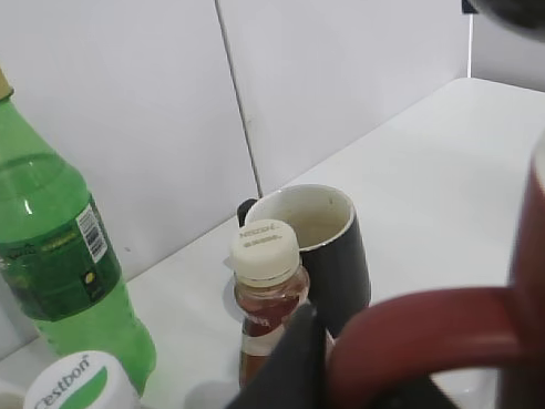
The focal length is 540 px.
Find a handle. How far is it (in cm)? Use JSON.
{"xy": [438, 336], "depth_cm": 7.5}
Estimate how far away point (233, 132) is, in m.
0.528
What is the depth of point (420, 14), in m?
0.692
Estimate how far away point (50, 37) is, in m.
0.383
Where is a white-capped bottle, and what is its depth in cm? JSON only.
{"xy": [78, 398], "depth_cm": 17.9}
